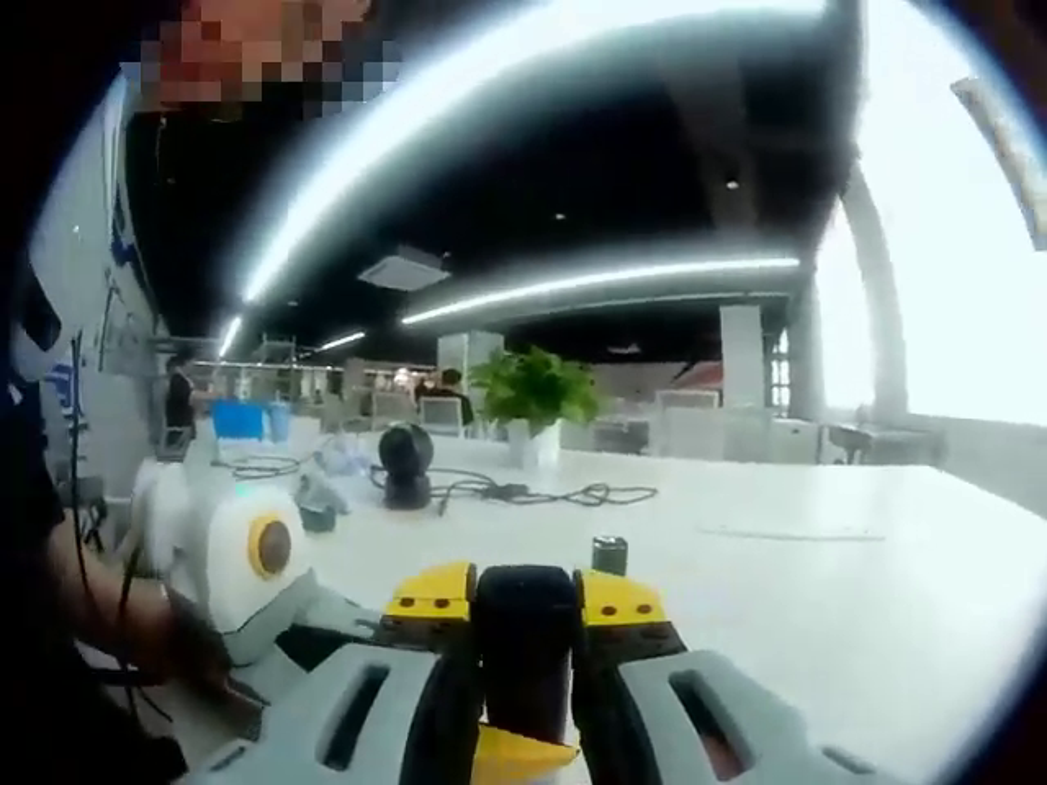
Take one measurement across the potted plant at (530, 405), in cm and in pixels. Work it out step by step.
Actual size ~ 26.4 cm
Endpoints: (499, 424), (588, 372)
Size in pixels = sqrt((588 - 499)**2 + (424 - 372)**2) = 103 px
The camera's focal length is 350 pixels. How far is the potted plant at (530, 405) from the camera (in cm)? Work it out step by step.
Distance from the camera = focal length * actual size / size in pixels = 350 * 26.4 / 103 = 89.7 cm
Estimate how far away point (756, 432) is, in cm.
116.8
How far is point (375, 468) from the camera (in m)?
0.723
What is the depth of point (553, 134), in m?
1.840
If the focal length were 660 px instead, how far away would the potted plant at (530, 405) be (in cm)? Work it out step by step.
Distance from the camera = focal length * actual size / size in pixels = 660 * 26.4 / 103 = 169.2 cm
